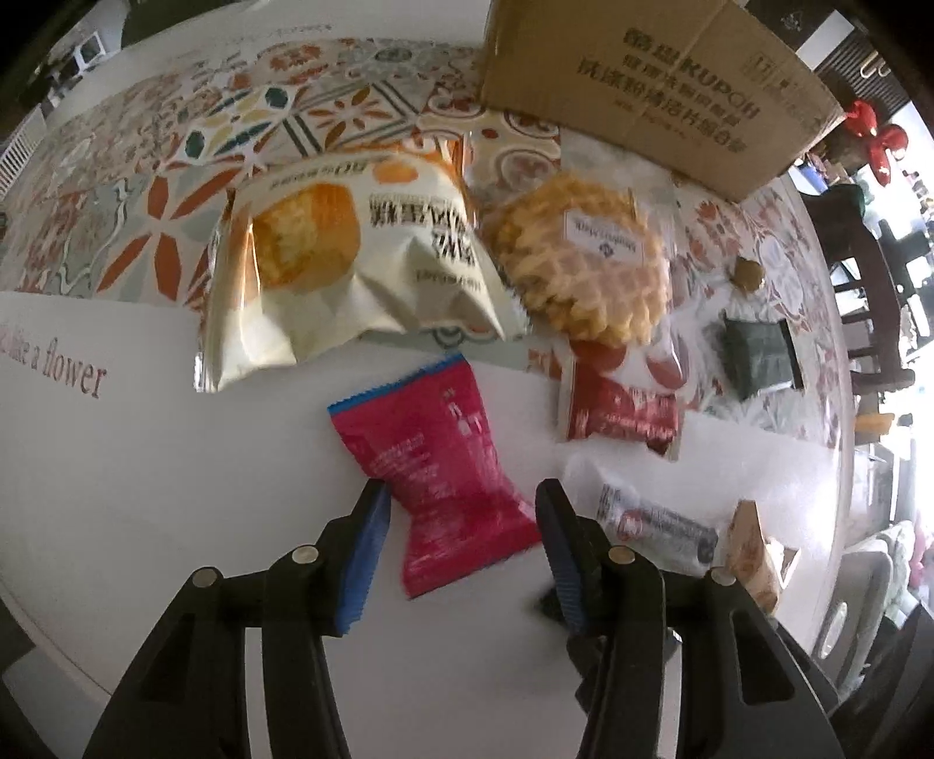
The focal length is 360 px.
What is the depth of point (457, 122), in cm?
17.3
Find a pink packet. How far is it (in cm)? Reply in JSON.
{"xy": [416, 433], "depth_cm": 12.2}
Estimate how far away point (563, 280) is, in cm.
13.4
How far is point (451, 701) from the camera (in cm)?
12.0
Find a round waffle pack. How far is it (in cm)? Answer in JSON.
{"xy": [582, 254], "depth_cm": 13.5}
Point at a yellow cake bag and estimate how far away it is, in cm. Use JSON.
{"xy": [335, 246], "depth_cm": 9.8}
